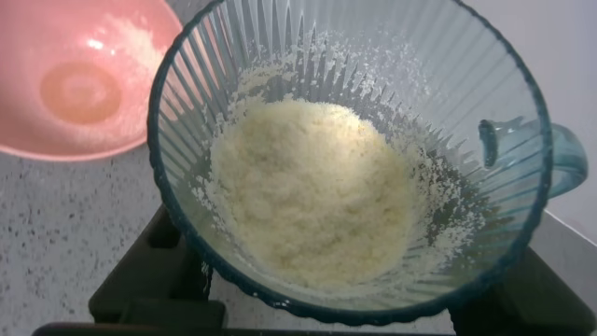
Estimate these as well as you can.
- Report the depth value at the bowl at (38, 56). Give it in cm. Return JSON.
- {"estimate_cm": 23.0}
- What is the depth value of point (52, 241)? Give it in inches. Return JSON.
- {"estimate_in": 8.6}
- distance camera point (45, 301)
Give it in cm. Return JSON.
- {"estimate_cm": 20.9}
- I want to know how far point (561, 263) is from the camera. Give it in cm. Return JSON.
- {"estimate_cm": 56.0}
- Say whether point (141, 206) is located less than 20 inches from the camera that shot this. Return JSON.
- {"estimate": true}
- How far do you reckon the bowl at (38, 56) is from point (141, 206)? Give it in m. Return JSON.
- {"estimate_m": 0.138}
